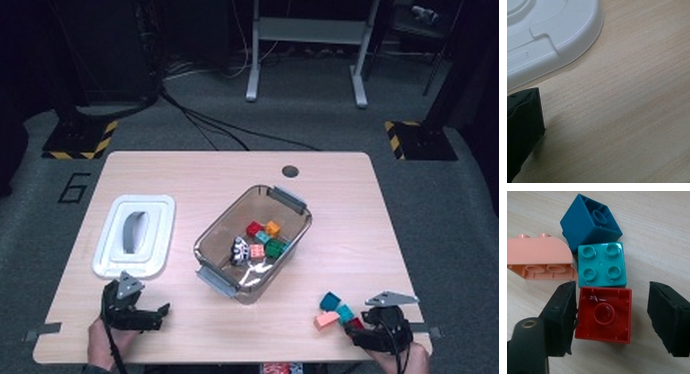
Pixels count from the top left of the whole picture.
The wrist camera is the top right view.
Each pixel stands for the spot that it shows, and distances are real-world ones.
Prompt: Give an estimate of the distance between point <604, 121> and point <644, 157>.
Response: Approximately 2.7 centimetres.

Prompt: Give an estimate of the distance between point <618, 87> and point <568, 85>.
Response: Approximately 2.8 centimetres.

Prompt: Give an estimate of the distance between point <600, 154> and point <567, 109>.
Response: Approximately 3.0 centimetres.

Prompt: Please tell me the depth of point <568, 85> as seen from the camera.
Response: It's 11.9 centimetres away.

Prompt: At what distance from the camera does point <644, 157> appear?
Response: Maybe 10.0 centimetres.

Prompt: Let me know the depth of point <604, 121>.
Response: It's 10.9 centimetres away.

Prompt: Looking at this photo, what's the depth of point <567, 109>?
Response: It's roughly 11.4 centimetres from the lens.

